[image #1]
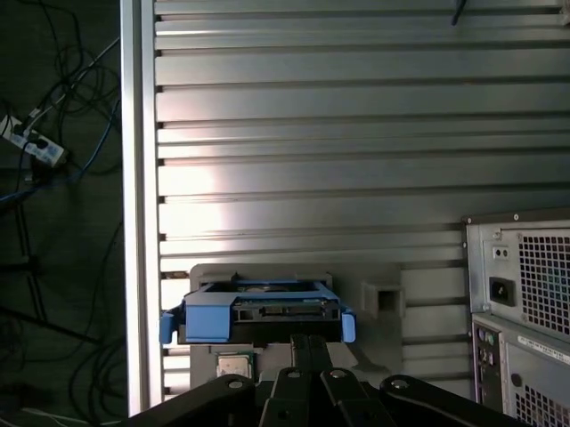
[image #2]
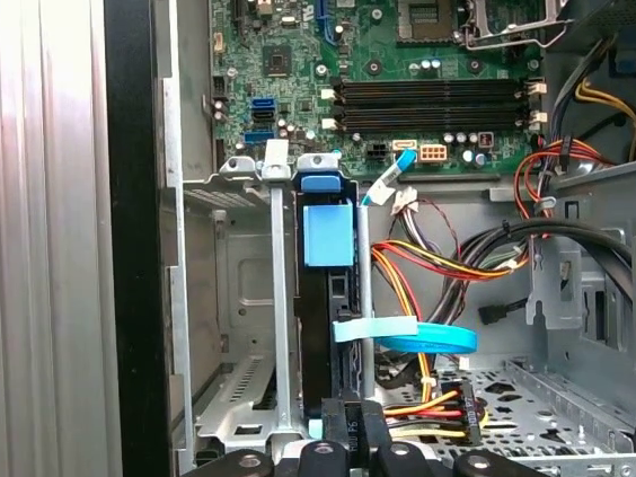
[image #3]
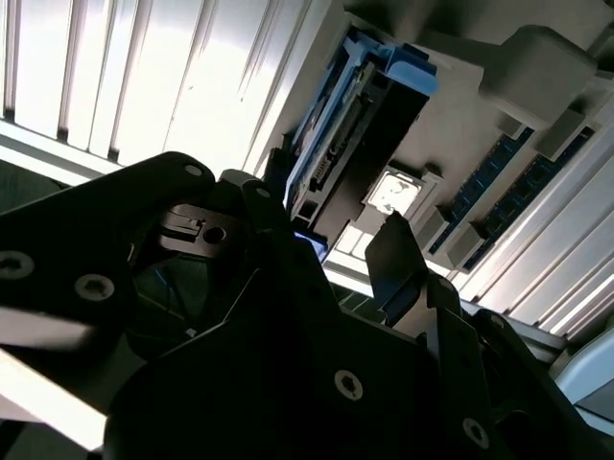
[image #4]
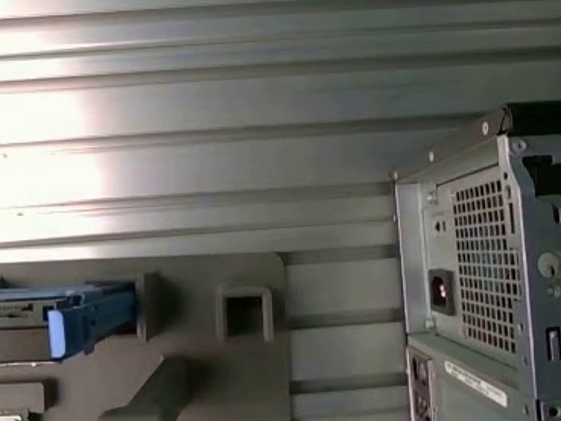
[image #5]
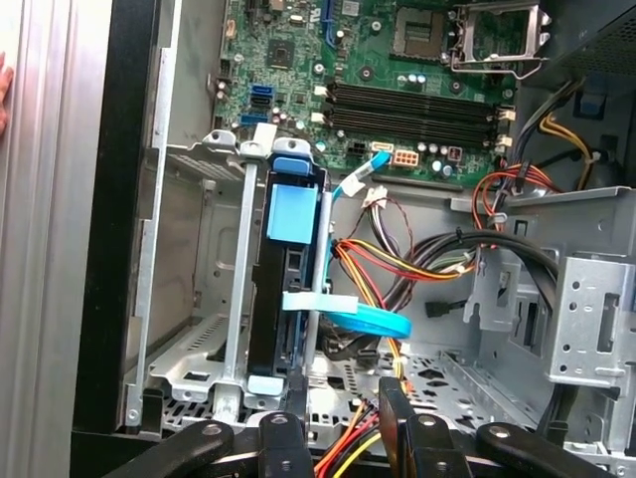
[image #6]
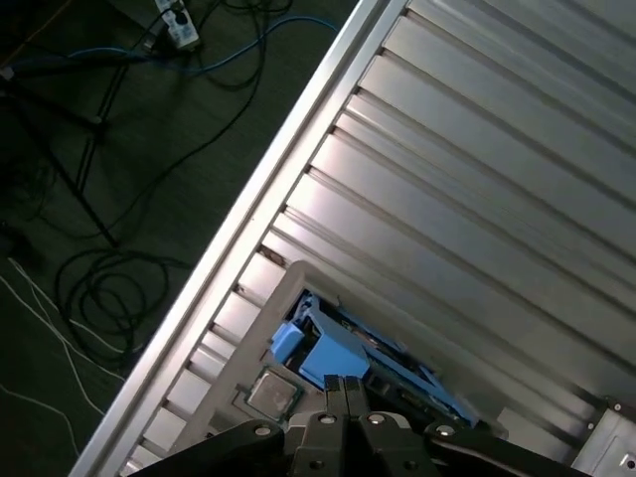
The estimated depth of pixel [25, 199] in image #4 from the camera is 37.0 cm.
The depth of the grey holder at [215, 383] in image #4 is 36.2 cm.
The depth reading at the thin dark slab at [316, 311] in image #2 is 19.5 cm.
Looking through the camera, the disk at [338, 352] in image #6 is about 18.0 cm away.
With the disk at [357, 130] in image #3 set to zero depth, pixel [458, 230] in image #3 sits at 16.2 cm.
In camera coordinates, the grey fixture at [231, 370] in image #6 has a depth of 33.2 cm.
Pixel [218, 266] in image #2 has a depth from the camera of 34.6 cm.
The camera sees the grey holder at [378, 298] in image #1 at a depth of 35.5 cm.
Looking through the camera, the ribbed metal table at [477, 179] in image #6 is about 33.7 cm away.
